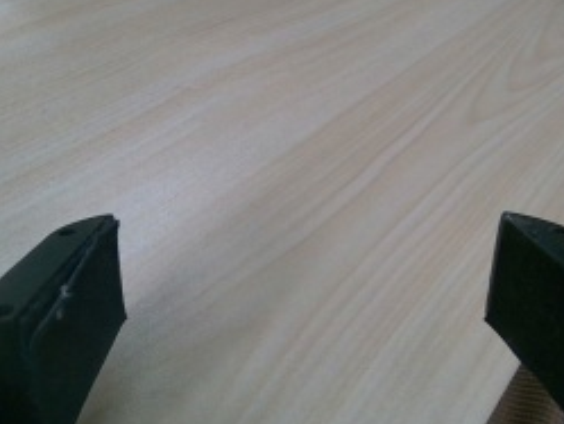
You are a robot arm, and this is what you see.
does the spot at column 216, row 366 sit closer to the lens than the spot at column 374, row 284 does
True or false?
true

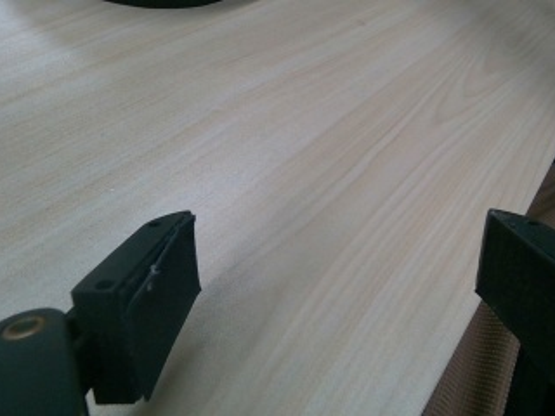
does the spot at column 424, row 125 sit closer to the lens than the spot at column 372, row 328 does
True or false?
false

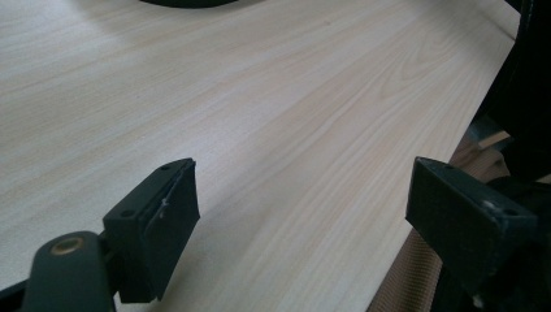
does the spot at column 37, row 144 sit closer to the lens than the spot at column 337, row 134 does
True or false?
true

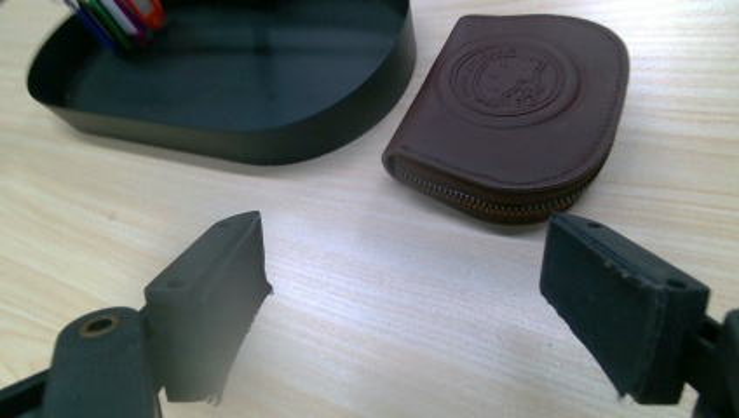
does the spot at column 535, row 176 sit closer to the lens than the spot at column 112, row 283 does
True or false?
true

